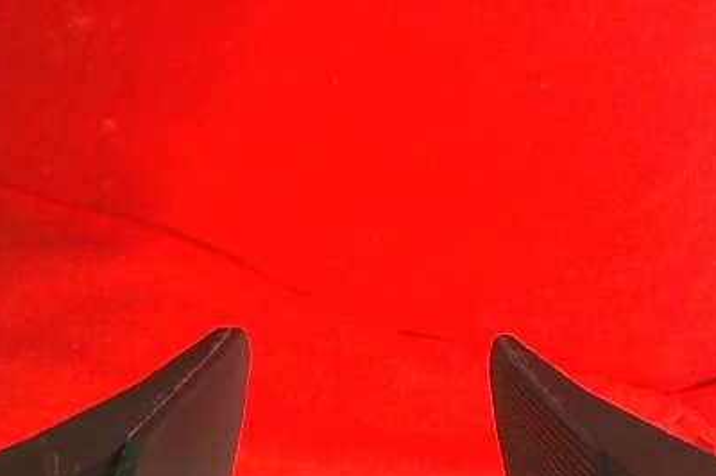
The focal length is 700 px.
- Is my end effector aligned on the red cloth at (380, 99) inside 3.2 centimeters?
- yes
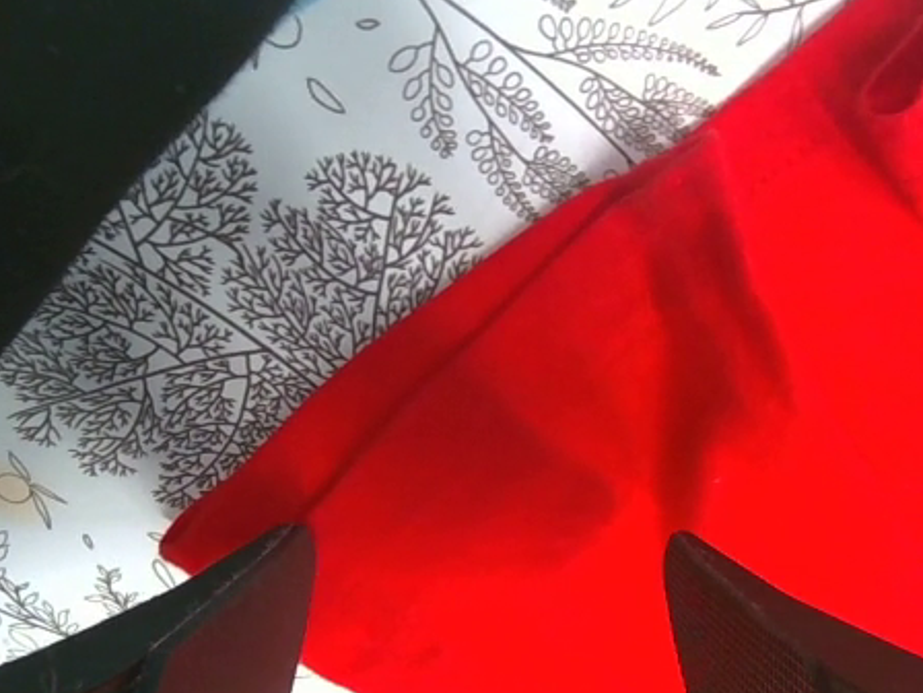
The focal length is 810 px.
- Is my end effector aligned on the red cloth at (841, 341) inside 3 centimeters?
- no
